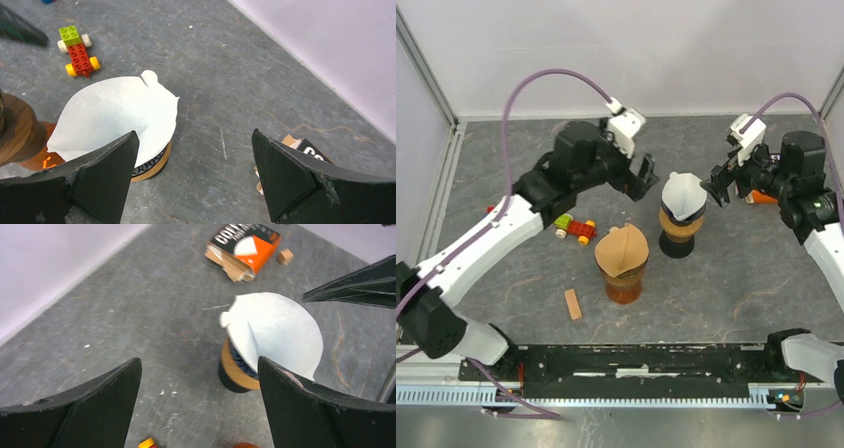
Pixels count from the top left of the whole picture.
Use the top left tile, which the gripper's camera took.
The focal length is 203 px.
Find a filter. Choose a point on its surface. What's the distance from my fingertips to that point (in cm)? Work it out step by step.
Where the fingertips would meet: pixel (195, 135), depth ~ 15.0 cm
Filter: pixel (117, 112), depth ~ 20.0 cm
Forward = object depth - fingertip depth = 20.0 - 15.0 = 5.0 cm
Right of the fingertips ~ -7.8 cm
Down from the fingertips ~ -1.7 cm
Distance = sqrt(forward**2 + right**2 + down**2) = sqrt(5.0**2 + (-7.8)**2 + (-1.7)**2) = 9.4 cm
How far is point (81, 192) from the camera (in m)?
0.08
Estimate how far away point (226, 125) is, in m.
0.45
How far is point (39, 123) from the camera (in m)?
0.30
